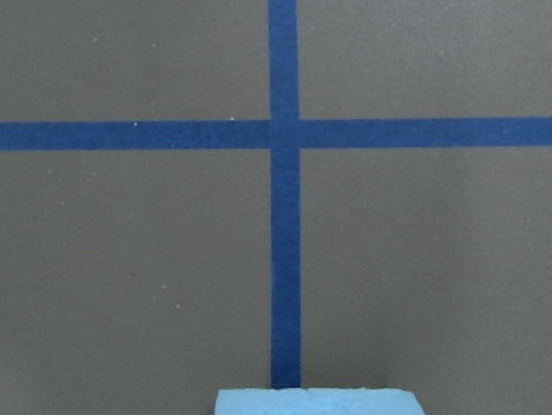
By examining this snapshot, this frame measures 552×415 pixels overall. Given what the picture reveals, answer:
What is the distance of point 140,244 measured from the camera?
0.19 meters

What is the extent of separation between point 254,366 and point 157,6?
128mm

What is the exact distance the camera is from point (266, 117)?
0.20 meters

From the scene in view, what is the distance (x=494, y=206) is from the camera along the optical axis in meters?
0.19

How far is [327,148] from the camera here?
0.636 ft

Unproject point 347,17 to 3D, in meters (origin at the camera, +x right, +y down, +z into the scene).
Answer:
(0.025, -0.065, 0.195)

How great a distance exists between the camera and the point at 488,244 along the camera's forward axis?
191 millimetres

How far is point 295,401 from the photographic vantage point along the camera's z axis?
15.9 centimetres

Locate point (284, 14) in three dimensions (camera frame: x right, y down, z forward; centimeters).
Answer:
(0.3, -6.7, 19.6)

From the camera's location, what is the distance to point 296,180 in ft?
0.64

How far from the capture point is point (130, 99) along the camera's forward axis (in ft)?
0.65

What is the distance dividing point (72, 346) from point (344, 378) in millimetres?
92

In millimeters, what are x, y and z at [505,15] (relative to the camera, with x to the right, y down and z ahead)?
(78, -66, 193)

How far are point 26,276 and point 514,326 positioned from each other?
0.539 feet

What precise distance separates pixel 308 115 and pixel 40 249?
0.337ft

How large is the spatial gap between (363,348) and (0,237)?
0.13 meters

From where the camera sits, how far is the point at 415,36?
0.19 meters

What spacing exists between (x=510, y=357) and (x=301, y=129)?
4.02 inches
